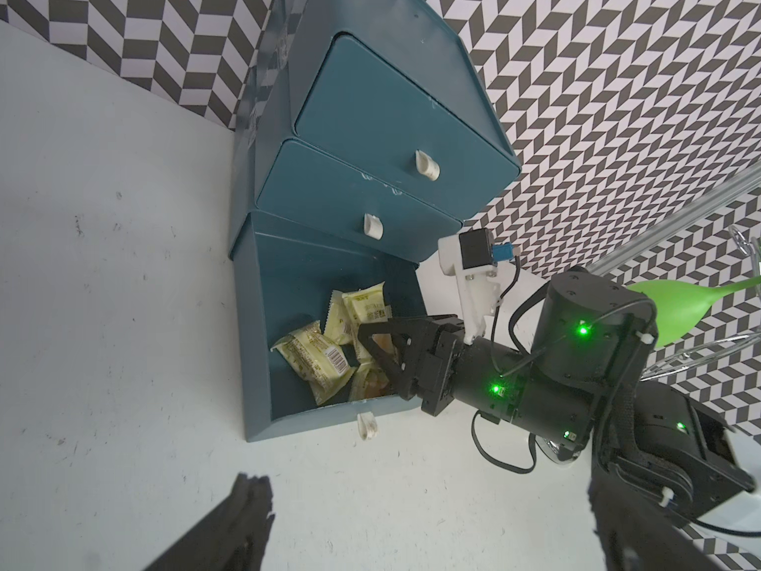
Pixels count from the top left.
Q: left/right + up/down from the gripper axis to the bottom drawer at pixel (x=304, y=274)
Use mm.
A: You'd move 120 millimeters left and 71 millimeters down.
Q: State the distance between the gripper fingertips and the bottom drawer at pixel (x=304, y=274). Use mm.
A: Something like 321 millimeters.
